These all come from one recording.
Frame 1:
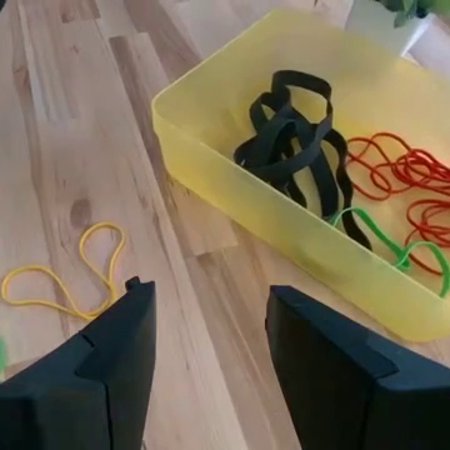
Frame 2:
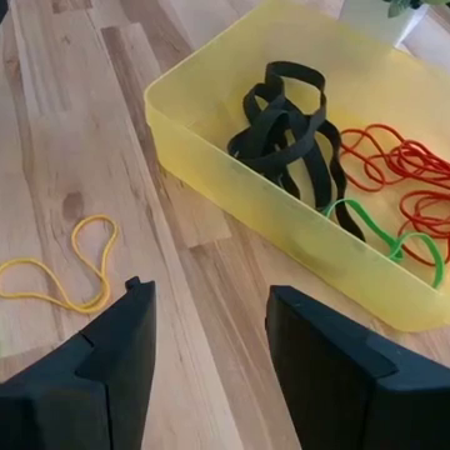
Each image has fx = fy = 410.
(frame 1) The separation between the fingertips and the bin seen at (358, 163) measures 11.6in.
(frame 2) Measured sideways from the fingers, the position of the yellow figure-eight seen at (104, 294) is 2.4in left.
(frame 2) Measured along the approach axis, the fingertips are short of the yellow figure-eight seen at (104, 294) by 5.9in.
